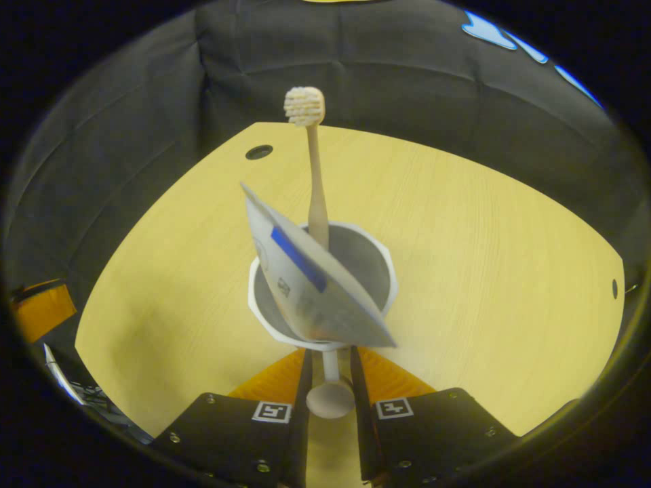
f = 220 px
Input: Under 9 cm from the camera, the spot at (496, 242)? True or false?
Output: false
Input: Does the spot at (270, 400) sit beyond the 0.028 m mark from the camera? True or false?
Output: true
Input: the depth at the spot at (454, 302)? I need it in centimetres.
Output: 17.9 cm
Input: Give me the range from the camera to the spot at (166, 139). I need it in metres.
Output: 0.606 m
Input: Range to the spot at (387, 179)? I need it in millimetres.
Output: 287 mm
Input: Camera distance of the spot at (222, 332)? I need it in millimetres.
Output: 176 mm
